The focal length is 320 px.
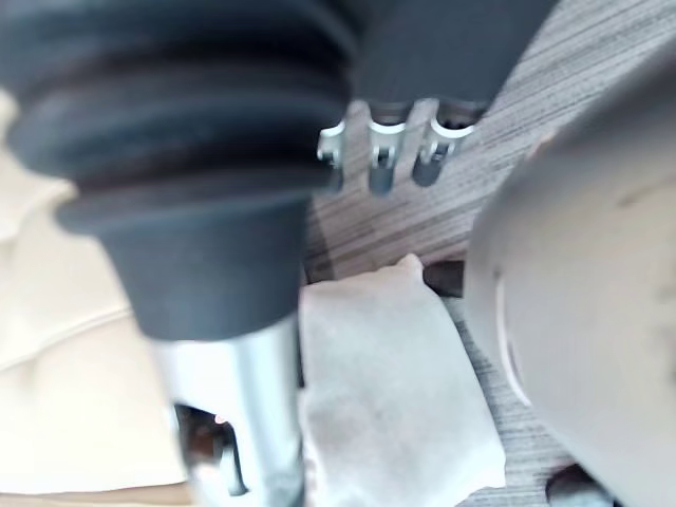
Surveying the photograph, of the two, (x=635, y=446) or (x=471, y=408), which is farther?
(x=471, y=408)

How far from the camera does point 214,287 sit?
6.6 cm

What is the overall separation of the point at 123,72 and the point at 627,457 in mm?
150

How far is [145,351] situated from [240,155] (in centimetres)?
36.7

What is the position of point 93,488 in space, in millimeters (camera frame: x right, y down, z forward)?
(-274, 260, 364)

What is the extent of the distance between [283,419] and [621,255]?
0.329 feet

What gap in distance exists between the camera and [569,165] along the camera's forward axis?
0.104 meters

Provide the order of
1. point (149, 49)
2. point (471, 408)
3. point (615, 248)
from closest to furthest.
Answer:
point (149, 49), point (615, 248), point (471, 408)

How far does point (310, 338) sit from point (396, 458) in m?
0.151

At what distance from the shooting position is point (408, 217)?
0.589 m

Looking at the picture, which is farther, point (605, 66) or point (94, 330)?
point (605, 66)

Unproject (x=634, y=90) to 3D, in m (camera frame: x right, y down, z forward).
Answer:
(0.087, -0.050, 0.088)

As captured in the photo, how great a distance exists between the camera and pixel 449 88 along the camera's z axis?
8.3 cm

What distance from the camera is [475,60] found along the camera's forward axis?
0.241ft

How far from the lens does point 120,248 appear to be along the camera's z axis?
0.063 m

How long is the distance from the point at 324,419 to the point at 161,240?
287mm

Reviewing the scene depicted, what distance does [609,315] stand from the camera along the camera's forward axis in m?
0.087

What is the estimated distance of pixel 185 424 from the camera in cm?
8.4

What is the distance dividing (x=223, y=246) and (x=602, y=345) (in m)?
0.106

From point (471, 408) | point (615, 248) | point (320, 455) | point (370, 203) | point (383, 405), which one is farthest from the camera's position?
point (370, 203)

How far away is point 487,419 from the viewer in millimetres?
464

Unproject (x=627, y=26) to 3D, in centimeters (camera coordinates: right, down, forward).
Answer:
(45.2, -36.1, 46.1)

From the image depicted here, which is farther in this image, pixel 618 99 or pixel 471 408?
pixel 471 408
